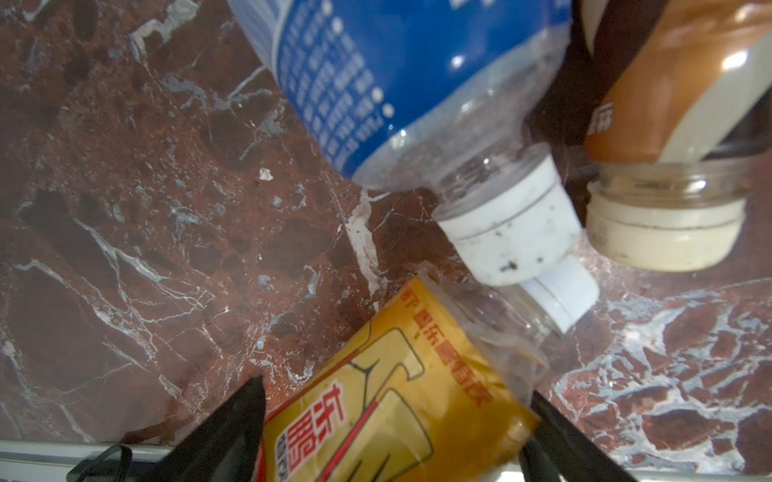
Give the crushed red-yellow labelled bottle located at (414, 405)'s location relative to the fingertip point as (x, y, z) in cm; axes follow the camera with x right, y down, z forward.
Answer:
0.8, -1.2, -2.6
